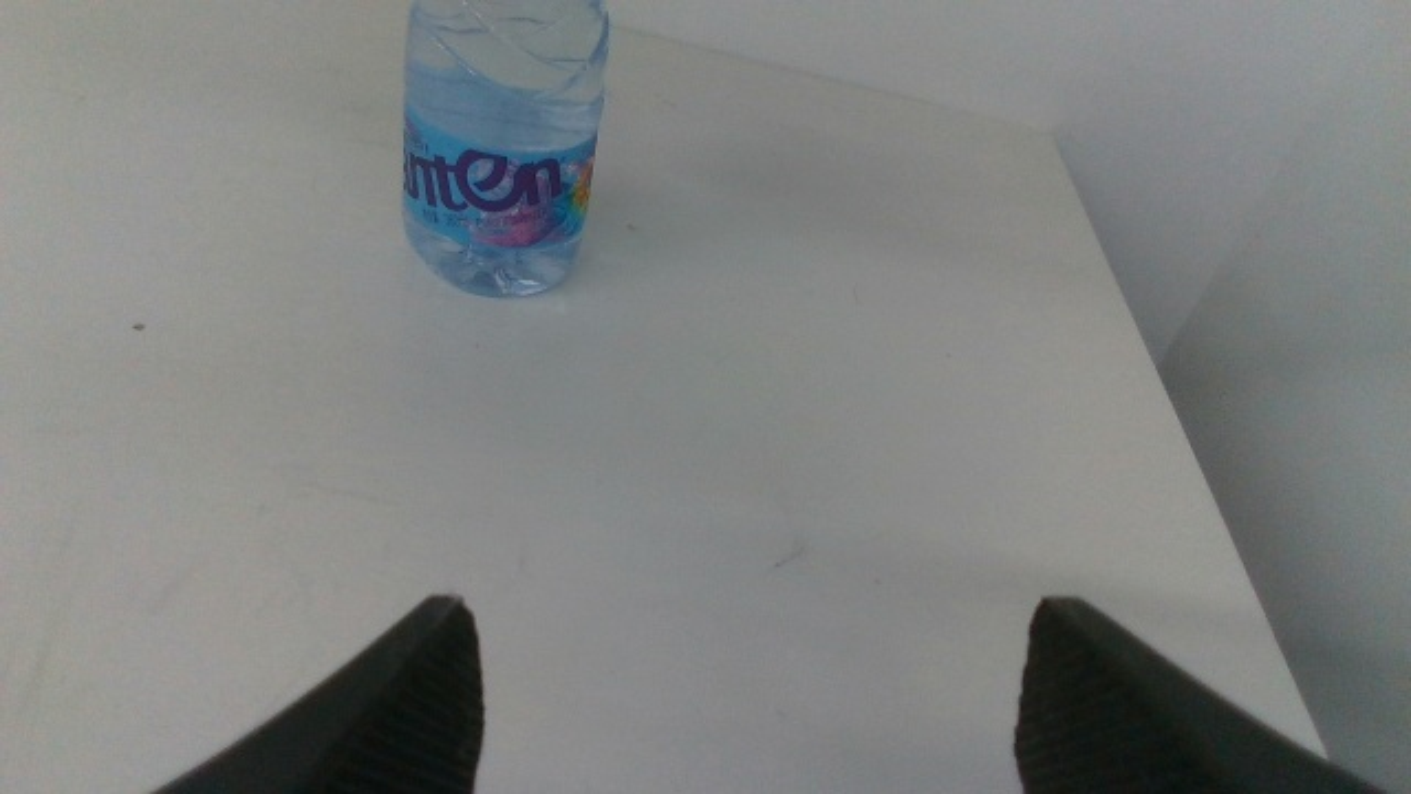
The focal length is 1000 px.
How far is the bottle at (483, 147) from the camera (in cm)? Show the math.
True size ≈ 6.5 cm
Edges: (404, 147), (594, 147)
Apparent size = 594 - 404 = 190 px
Distance from the camera = focal length * true size / apparent size = 1000 * 6.5 / 190 = 34.2 cm
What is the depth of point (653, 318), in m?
0.381
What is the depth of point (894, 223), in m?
0.480
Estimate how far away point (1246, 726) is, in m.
0.086
